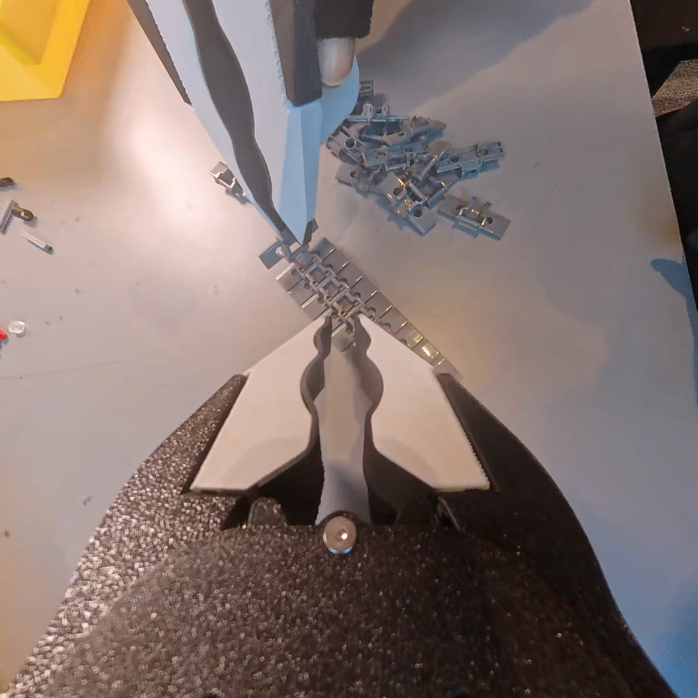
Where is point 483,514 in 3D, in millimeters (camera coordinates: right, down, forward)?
(27, 33, 59)

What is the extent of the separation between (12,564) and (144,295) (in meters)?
0.164

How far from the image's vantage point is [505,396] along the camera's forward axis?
14.7 cm

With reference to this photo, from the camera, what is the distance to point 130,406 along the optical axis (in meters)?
0.171

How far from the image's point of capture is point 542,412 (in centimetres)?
14.3

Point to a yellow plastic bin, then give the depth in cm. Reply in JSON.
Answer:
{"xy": [34, 49], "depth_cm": 19.1}

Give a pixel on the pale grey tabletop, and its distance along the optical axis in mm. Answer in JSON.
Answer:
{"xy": [113, 340], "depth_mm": 181}

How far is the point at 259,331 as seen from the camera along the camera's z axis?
0.170 metres

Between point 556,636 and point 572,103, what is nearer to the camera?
point 556,636

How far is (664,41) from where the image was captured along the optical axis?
0.238 m

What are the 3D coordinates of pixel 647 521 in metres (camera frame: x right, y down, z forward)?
(0.132, 0.076, 0.129)

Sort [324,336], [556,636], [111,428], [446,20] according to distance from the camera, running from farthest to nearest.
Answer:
[446,20], [111,428], [324,336], [556,636]

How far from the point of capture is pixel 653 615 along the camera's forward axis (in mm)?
123

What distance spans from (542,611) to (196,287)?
0.654ft

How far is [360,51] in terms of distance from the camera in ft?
0.647

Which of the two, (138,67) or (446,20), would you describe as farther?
(138,67)

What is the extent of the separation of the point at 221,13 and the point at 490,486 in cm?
15.3

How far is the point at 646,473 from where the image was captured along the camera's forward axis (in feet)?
0.435

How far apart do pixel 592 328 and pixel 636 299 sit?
2.6 centimetres
